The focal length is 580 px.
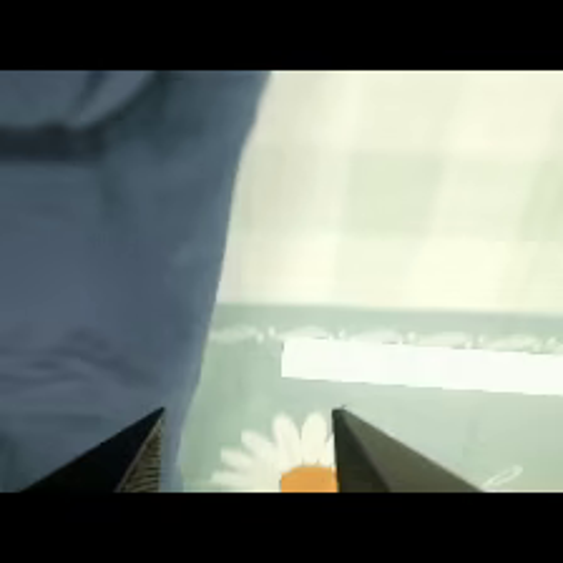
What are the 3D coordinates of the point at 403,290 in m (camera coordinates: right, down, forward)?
(0.079, -0.012, 0.285)

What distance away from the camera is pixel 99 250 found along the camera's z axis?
267 mm

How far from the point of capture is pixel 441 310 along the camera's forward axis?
11.50 inches

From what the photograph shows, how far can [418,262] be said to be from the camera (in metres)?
0.277

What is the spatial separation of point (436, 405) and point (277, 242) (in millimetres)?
139

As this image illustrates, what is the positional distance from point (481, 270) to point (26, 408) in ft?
0.821

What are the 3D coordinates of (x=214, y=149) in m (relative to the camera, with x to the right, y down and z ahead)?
(-0.012, -0.069, 0.241)

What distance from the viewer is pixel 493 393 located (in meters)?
0.323

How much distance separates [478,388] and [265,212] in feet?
0.529

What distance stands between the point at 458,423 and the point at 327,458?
7.9 centimetres

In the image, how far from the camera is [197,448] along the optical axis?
1.119 feet

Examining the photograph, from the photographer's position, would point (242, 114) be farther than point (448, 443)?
No

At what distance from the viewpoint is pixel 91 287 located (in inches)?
10.94

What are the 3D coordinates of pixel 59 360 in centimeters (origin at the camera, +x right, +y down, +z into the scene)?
(-9.7, 2.4, 30.2)

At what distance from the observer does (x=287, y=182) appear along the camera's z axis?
252 millimetres

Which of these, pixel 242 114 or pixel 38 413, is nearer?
pixel 242 114

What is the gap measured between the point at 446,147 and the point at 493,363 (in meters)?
0.127

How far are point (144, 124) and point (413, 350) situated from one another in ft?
0.580

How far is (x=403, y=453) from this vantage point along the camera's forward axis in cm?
15.5

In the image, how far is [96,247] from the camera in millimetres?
266
